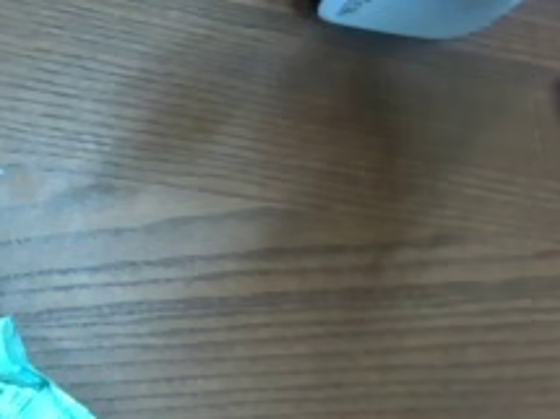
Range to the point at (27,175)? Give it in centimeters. 35 centimeters
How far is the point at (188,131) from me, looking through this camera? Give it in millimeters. 389 millimeters
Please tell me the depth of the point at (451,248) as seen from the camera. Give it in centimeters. 45 centimeters
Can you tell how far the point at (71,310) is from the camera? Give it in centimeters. 35 centimeters
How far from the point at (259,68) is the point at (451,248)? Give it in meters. 0.14 meters
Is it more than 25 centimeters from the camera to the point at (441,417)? Yep
